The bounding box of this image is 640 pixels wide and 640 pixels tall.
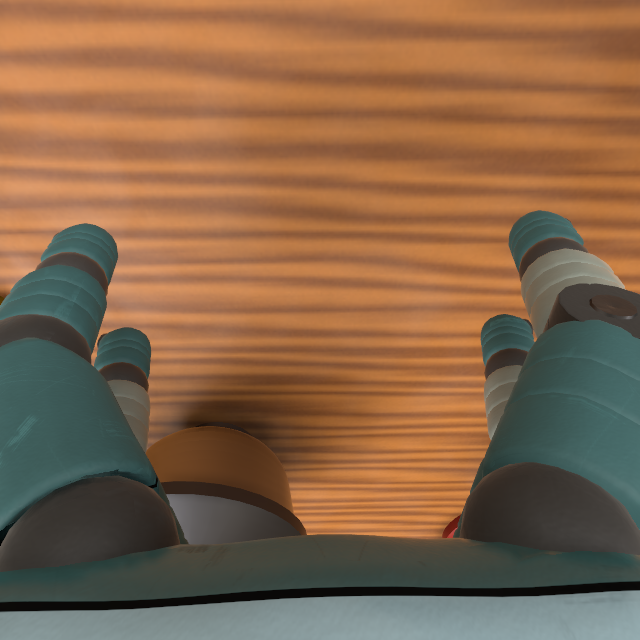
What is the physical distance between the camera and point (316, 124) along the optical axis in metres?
0.15

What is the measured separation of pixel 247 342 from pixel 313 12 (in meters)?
0.14

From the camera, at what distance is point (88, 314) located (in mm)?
84

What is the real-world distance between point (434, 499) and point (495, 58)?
0.28m

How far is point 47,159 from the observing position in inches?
5.94

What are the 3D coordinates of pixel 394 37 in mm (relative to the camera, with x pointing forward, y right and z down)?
(131, 25, -94)

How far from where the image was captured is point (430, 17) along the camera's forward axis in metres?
0.13

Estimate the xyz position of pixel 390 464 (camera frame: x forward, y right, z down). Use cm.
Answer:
(27.4, 4.9, 10.1)

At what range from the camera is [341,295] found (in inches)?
7.50

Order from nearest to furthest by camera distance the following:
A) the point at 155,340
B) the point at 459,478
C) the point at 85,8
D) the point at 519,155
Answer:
the point at 85,8
the point at 519,155
the point at 155,340
the point at 459,478

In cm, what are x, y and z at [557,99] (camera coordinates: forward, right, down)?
(14.3, 8.7, -8.0)

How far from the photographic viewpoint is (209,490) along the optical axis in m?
0.17

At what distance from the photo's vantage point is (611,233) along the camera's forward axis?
174mm

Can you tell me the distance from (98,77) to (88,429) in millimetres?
137

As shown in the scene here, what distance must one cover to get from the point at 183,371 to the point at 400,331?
0.397 ft

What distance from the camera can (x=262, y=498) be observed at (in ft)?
0.60

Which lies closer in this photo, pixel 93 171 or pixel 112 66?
pixel 112 66

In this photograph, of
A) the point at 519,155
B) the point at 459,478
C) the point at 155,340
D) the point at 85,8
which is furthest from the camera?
the point at 459,478

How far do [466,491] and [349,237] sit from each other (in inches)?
9.03

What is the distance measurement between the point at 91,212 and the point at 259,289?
0.08 meters

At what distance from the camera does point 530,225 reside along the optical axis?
10.7 cm

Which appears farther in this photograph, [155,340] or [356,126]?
[155,340]

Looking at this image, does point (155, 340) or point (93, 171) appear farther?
point (155, 340)
